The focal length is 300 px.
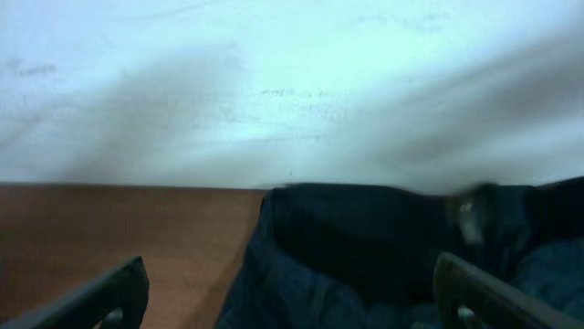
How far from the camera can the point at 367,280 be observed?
10.88 inches

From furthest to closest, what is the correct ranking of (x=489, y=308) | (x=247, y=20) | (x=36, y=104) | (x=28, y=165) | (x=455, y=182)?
(x=28, y=165), (x=455, y=182), (x=36, y=104), (x=247, y=20), (x=489, y=308)

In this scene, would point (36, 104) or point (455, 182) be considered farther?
point (455, 182)

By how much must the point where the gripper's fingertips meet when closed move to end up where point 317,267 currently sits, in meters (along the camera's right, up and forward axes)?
(0.024, -0.064, 0.189)

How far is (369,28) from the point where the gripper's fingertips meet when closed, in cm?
14.9

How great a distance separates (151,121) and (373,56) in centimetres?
19.4

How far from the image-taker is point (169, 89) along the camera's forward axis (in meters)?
0.229

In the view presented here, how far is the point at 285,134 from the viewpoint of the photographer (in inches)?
10.43

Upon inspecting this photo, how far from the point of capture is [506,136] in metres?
0.245

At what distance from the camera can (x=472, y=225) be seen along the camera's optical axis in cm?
29.3

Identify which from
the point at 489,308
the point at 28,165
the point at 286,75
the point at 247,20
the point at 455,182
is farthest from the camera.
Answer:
the point at 28,165

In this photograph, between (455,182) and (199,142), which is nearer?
(199,142)

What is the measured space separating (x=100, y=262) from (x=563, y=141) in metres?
0.451

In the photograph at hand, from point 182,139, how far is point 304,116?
0.121 metres

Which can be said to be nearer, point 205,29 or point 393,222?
point 205,29

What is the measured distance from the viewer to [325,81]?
21.2cm

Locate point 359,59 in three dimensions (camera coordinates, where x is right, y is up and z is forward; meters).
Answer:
(0.044, 0.069, 0.195)

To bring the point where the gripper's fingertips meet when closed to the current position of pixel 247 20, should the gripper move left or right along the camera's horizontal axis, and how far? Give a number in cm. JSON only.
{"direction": "left", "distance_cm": 2.6}

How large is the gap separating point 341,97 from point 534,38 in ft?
0.393

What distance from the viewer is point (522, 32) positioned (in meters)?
0.171

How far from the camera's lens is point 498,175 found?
0.292 m

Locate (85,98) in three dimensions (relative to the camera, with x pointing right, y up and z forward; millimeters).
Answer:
(-173, 56, 245)

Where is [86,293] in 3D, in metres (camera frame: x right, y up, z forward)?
(-0.048, -0.030, 0.068)

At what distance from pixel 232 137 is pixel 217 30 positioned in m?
0.107

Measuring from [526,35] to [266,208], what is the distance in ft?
0.806

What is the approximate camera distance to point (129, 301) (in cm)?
8.4

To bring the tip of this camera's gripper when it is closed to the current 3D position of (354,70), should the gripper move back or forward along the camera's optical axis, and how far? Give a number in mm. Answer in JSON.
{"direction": "forward", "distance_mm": 107}
